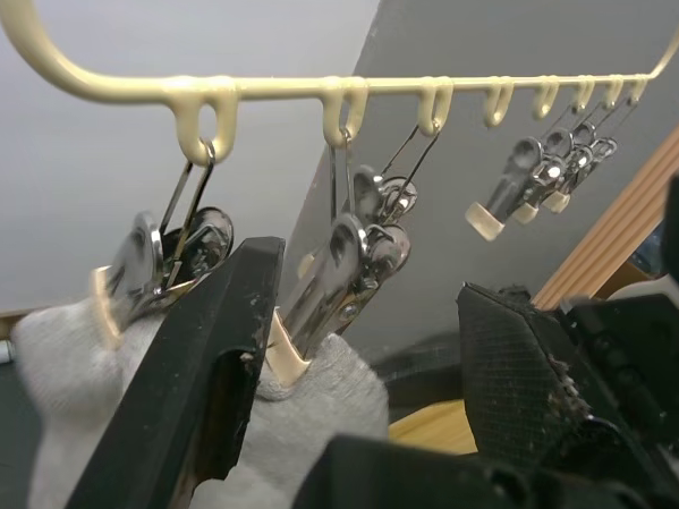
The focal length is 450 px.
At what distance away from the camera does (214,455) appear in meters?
0.067

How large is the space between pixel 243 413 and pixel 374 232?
0.242 feet

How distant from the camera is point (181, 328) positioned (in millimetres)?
68

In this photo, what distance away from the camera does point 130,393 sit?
0.058 metres

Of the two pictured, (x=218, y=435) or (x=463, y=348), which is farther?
(x=463, y=348)

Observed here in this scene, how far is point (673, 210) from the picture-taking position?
4.96 inches

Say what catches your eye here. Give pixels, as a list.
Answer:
- light grey sock (320,401)

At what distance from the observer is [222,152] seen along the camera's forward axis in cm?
12.2

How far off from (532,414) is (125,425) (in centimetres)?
6.0

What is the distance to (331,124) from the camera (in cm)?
13.7

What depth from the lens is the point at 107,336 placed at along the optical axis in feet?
0.410

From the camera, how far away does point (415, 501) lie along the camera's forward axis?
4.0cm

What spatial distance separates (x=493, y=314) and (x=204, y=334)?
0.185 feet

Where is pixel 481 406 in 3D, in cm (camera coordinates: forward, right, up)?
(8.2, 2.6, -2.8)

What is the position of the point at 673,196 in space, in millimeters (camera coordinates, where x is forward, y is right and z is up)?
(126, 96, 17)

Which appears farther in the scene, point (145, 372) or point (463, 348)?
point (463, 348)

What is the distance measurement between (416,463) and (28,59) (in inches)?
3.84
